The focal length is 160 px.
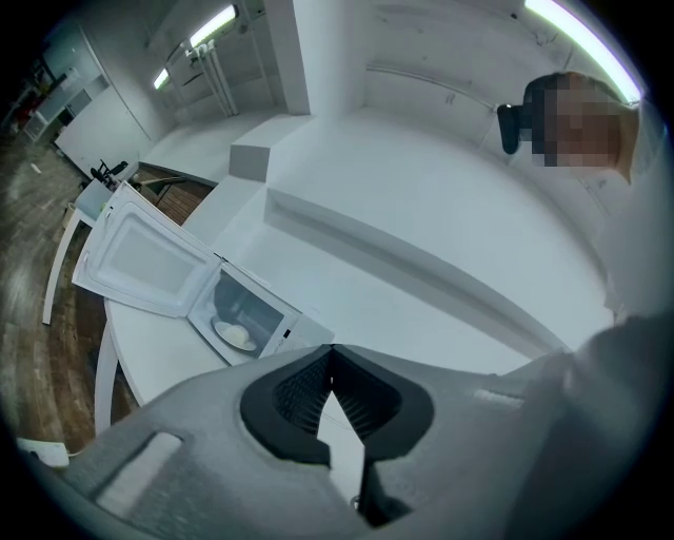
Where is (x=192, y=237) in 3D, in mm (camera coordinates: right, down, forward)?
(-385, -79, 341)

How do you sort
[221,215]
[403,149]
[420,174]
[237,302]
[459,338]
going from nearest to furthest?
[237,302]
[459,338]
[221,215]
[420,174]
[403,149]

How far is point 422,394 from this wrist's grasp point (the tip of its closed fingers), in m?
0.07

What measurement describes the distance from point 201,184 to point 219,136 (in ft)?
2.79

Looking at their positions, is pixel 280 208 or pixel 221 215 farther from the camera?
pixel 280 208

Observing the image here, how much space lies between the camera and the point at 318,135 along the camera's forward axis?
100.2cm

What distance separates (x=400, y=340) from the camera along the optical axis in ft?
2.17

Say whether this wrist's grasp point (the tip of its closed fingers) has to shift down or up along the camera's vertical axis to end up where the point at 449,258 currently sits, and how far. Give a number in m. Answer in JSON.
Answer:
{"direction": "up", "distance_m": 0.090}

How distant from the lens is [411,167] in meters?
0.88

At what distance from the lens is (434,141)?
3.415ft

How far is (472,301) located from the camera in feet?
2.29

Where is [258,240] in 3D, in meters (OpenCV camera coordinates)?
(-0.464, -0.158, 0.905)

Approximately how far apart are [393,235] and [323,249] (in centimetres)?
36.9

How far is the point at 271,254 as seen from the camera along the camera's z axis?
86.3 cm

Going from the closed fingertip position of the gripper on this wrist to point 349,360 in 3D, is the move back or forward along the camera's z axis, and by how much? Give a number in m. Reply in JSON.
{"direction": "back", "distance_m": 0.024}

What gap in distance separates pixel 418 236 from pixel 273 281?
0.75 m

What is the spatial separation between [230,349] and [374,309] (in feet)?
1.96

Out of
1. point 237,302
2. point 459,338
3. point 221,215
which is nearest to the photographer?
point 237,302

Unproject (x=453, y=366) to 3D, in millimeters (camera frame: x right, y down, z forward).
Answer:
(569, 479, 587)

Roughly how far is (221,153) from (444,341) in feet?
7.74

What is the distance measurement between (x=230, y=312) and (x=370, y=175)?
1002 mm

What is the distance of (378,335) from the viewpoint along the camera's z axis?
26.58 inches

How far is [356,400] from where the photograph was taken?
3.15 inches

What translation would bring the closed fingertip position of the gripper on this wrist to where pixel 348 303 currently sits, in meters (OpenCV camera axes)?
(0.054, 0.118, 0.630)

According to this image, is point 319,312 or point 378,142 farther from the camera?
point 378,142

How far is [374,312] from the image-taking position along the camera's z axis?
2.349 ft
